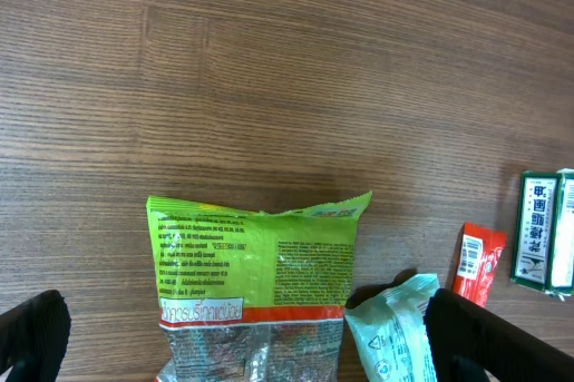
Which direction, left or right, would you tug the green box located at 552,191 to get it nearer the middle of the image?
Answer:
left
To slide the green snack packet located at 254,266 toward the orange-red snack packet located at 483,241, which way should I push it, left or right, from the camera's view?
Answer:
right
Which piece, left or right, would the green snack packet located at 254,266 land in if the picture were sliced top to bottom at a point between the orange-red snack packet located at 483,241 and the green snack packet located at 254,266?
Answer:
left
